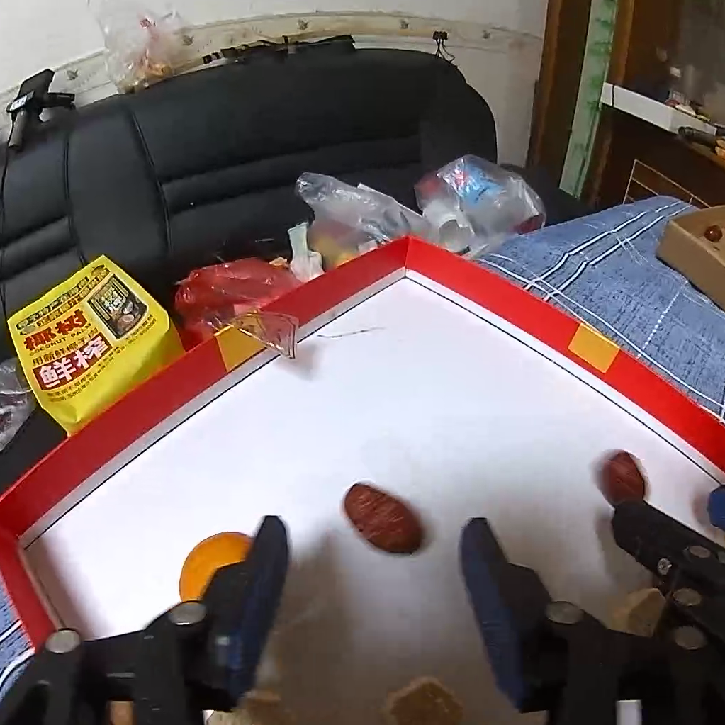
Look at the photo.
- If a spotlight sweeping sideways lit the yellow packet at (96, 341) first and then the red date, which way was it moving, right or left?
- right
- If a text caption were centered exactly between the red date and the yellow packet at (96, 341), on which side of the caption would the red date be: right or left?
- right
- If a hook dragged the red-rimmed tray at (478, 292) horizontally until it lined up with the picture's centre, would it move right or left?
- left
